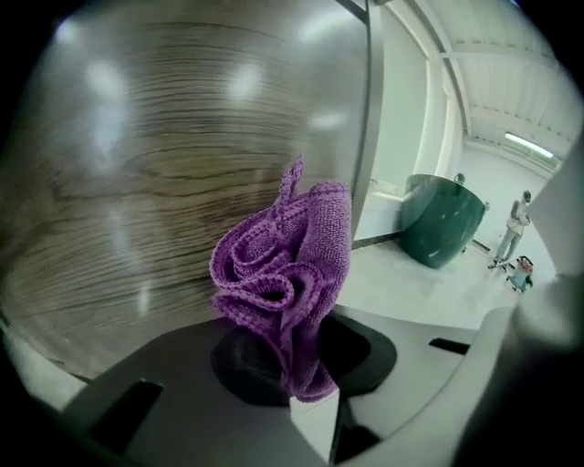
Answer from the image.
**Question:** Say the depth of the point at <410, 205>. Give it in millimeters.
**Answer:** Looks like 991 mm.

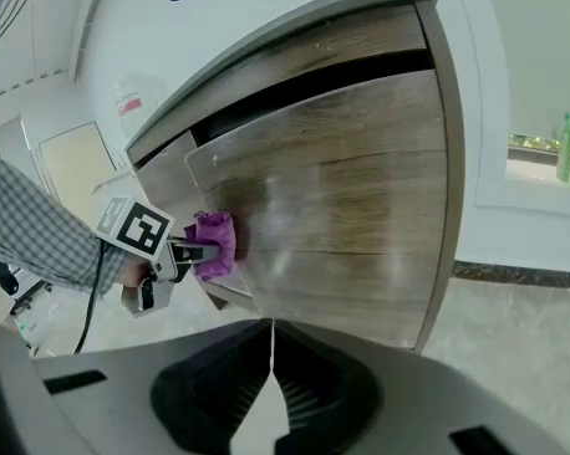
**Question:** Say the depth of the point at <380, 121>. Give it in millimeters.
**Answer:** Looks like 174 mm.

